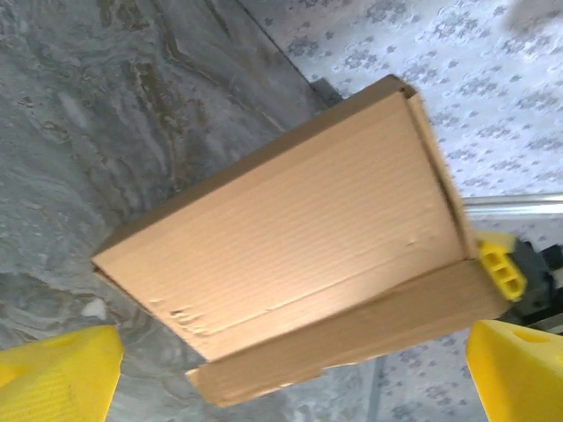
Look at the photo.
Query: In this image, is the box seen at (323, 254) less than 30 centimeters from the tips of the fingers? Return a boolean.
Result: true
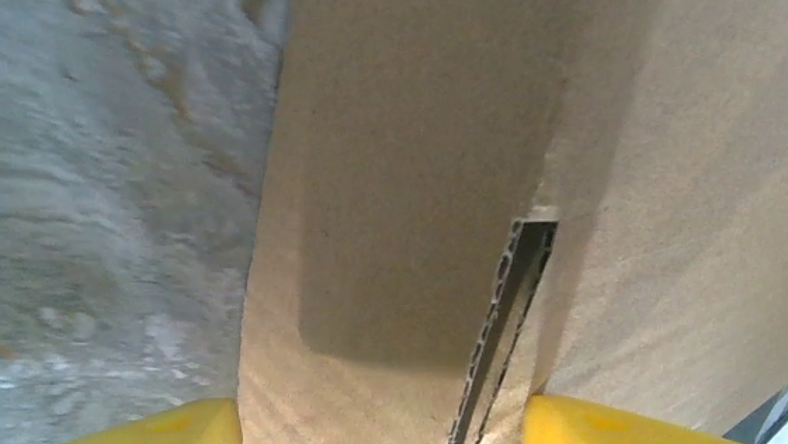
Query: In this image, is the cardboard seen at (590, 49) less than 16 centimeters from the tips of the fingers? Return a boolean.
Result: true
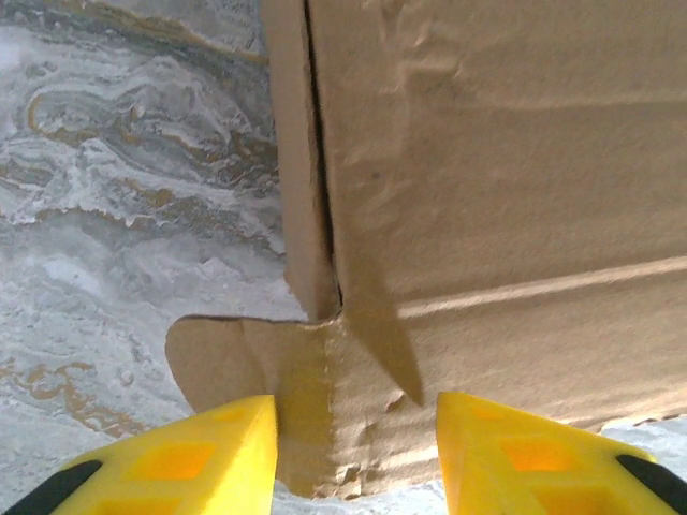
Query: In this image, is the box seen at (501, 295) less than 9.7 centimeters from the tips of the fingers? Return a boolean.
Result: true
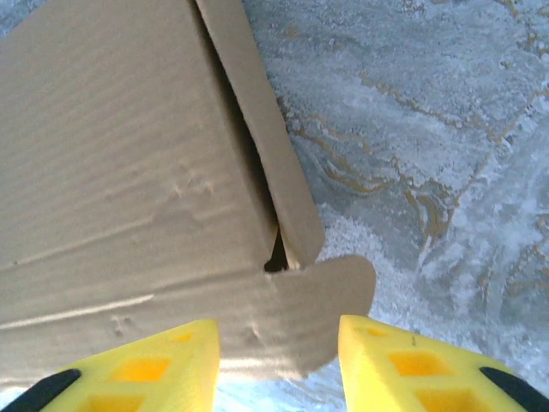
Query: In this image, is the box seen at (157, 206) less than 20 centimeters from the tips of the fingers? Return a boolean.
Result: true
